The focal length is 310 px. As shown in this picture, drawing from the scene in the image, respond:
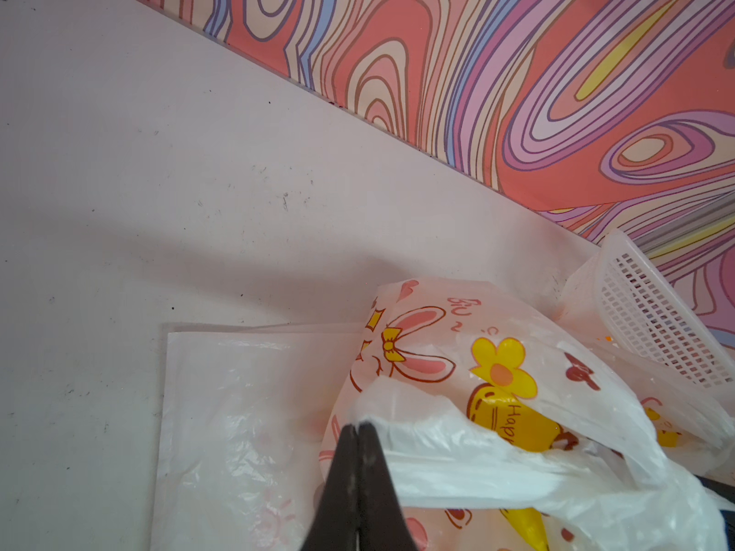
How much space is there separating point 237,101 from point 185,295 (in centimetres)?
24.7

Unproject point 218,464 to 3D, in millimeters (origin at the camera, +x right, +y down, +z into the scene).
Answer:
(-105, 124, 213)

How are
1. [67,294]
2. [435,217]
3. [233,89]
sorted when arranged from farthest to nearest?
[435,217]
[233,89]
[67,294]

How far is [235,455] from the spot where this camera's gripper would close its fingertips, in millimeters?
171

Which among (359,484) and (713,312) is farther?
(713,312)

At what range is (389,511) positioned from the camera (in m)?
0.065

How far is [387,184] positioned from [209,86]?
0.826 feet

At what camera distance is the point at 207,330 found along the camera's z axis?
245mm

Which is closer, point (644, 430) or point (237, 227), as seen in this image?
point (644, 430)

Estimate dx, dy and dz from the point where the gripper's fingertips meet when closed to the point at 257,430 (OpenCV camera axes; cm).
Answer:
(-8.1, 6.2, 13.8)

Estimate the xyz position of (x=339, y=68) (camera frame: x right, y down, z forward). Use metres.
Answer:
(-0.043, -0.295, 0.462)

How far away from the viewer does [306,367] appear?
0.273 meters

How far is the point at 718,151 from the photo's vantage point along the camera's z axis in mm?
591

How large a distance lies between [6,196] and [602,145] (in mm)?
803

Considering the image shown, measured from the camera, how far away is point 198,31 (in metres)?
0.413

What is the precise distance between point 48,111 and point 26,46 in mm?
76

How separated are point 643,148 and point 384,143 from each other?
49.1cm

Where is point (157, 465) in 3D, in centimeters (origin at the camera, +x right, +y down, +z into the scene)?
(-13.7, 11.6, 19.6)

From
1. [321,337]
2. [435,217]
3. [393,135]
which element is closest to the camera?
[321,337]

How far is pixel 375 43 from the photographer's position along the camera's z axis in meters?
0.438

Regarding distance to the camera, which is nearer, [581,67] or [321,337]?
[321,337]

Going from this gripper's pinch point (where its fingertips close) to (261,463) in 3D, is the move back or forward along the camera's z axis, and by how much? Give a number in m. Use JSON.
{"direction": "forward", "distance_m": 0.130}

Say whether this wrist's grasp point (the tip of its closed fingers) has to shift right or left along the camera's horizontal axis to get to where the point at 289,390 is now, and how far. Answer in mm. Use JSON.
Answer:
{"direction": "left", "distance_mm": 62}

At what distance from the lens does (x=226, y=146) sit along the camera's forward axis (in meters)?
0.333

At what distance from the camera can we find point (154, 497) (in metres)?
0.189

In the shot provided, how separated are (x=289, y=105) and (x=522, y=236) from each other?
457mm

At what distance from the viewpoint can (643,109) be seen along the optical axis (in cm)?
52.9
